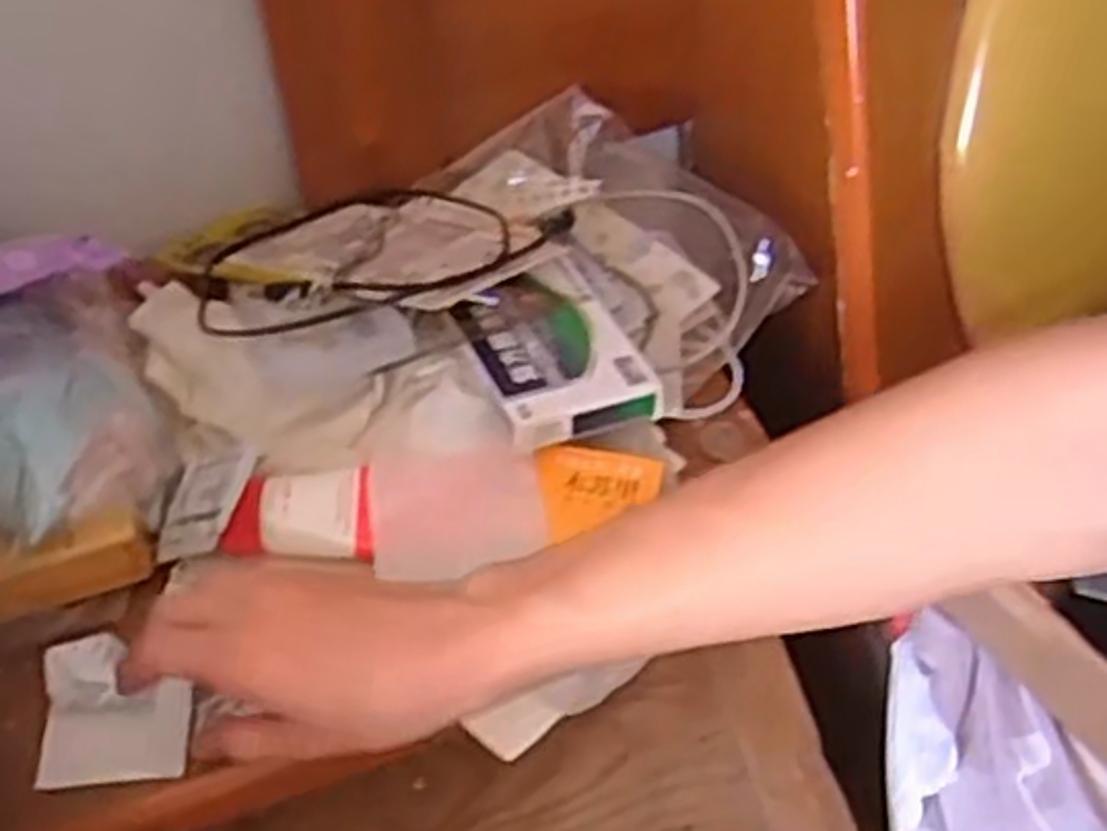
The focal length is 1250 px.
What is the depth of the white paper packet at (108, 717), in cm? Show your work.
Edges: (105, 632), (105, 788)
Actual size ≈ 6.7 cm
Apparent size = 788 − 632 = 156 px
Distance = focal length × actual size ÷ apparent size = 1250 × 6.7 ÷ 156 = 53.7 cm
